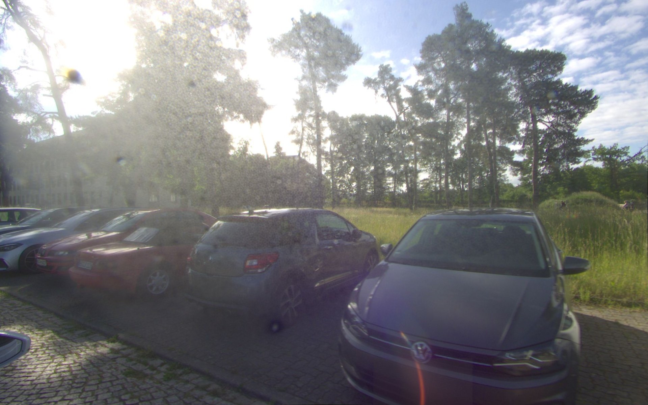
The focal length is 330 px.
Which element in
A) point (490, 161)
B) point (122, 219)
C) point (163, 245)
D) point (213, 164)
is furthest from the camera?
point (490, 161)

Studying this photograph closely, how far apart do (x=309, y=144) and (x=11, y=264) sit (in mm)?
53875

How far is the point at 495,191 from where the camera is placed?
40.2m

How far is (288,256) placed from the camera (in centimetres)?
423

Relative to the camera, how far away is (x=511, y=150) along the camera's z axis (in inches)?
1811

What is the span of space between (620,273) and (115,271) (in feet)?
26.9

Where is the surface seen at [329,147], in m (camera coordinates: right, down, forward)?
(0.90, -9.78, 55.21)

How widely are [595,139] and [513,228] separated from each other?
1755 inches

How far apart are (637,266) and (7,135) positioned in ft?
170

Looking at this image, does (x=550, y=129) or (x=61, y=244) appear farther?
(x=550, y=129)

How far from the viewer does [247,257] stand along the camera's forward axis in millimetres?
3953

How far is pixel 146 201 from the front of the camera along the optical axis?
64.2 meters

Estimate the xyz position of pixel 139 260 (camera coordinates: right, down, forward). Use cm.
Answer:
(-296, 79, 532)

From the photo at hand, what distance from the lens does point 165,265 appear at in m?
5.77

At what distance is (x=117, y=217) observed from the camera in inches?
330

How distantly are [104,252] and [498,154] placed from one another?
50587mm

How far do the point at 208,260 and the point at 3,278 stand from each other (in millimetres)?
6226

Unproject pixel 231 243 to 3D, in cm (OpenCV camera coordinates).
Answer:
(-116, 42, 412)

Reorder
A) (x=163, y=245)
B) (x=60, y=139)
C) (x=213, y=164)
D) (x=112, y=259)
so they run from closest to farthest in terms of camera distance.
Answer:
(x=112, y=259), (x=163, y=245), (x=213, y=164), (x=60, y=139)

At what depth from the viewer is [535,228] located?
128 inches

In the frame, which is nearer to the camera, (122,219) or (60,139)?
(122,219)

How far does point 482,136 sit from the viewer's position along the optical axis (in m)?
48.1
